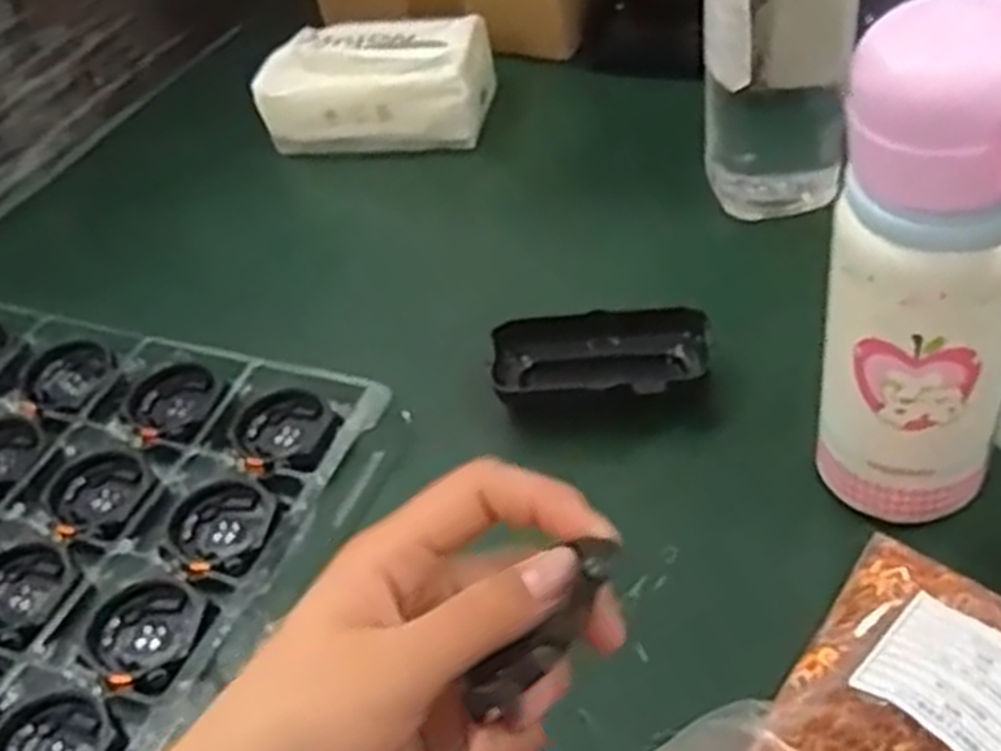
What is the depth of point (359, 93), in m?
0.674
